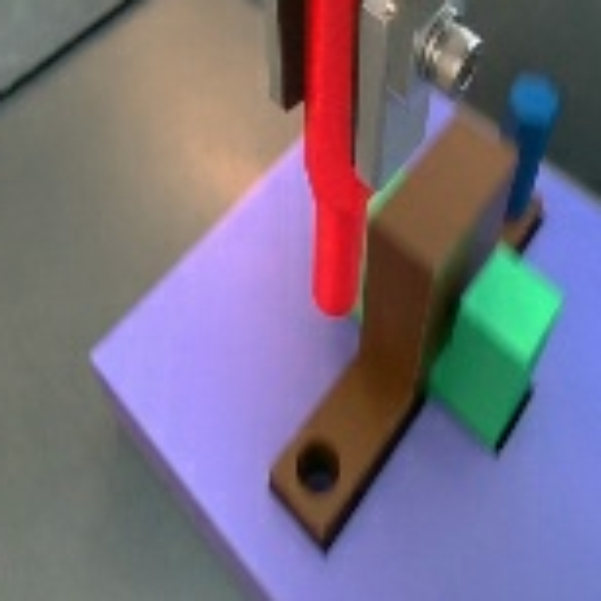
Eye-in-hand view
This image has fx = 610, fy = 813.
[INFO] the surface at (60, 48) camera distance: 47.0 centimetres
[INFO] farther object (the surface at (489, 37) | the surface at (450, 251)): the surface at (489, 37)
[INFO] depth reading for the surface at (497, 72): 42.1 centimetres
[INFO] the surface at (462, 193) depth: 22.8 centimetres
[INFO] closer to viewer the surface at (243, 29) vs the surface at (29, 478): the surface at (29, 478)
